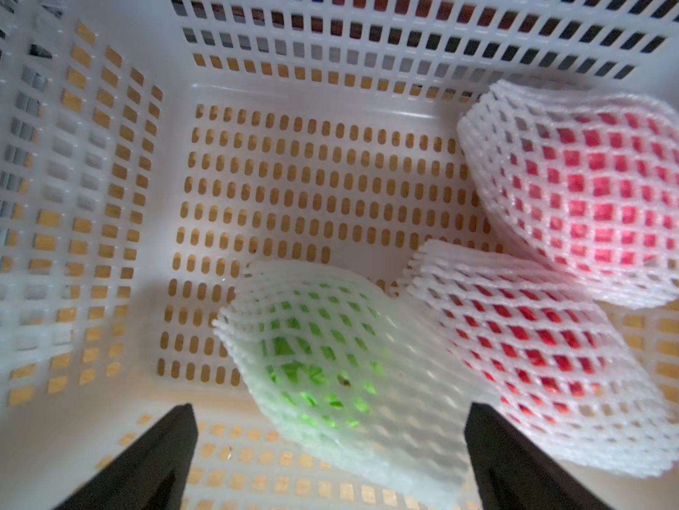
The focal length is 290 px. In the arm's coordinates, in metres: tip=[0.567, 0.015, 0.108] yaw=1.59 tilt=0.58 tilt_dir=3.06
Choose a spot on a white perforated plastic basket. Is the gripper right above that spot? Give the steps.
White perforated plastic basket: pixel (147, 144)
Where the gripper would land: (323, 399)
Gap right in the image ≈ -0.105 m
Gap up in the image ≈ 0.126 m
Image right, in the arm's axes = (cos(yaw), sin(yaw)) = (cos(1.59), sin(1.59)) = (-0.019, 1.000)
Image up, in the arm's axes = (-sin(yaw), cos(yaw)) = (-1.000, -0.019)
Move = gap right × image right + gap up × image up = -0.105 × (-0.019, 1.000) + 0.126 × (-1.000, -0.019) = (-0.124, -0.107) m
Goal = tip + move = (0.567, 0.015) + (-0.124, -0.107) = (0.443, -0.092) m
Distance to move = √((-0.124)² + (-0.107)²) = 0.164 m
Lined up (within 0.02 m)? 0.164 ≥ 0.02, so no
